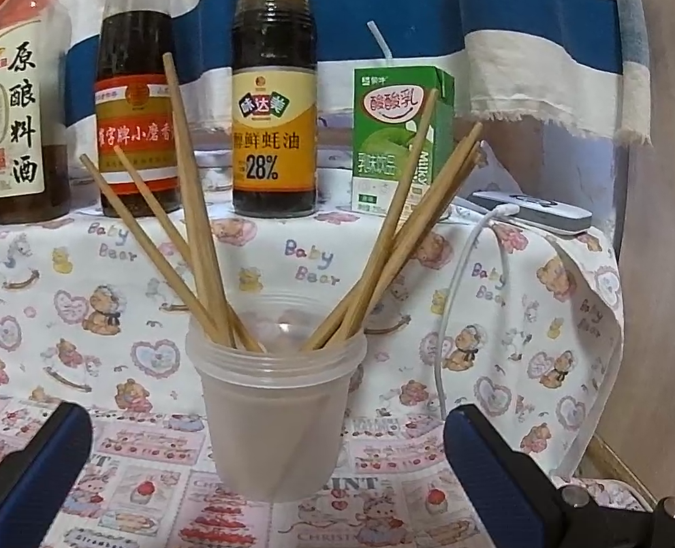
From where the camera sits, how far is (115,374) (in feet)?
0.890

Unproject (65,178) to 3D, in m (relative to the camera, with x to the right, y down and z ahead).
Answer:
(-0.213, -0.079, 0.275)

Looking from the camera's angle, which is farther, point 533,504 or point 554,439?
point 554,439

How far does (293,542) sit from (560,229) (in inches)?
10.69

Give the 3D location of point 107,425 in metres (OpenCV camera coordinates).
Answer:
(-0.165, 0.113, 0.258)

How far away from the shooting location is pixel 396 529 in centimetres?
20.0

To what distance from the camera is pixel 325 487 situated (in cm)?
23.2

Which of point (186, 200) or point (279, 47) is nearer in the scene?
point (186, 200)

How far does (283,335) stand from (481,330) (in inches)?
5.83

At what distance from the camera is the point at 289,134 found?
25.5cm

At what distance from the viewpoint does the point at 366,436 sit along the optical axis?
11.24 inches

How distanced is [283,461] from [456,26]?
1.052 ft

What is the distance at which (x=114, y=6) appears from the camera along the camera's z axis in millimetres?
230

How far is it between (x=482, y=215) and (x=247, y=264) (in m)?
0.172

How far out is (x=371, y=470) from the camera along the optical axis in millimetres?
250

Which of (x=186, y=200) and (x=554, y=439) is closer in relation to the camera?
(x=186, y=200)

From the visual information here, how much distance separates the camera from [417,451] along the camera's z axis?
26.7cm

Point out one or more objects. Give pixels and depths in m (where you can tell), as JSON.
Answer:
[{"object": "remote", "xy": [531, 214], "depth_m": 0.289}, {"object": "green milk carton", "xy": [402, 139]}, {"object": "translucent plastic cup", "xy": [276, 425], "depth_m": 0.194}]
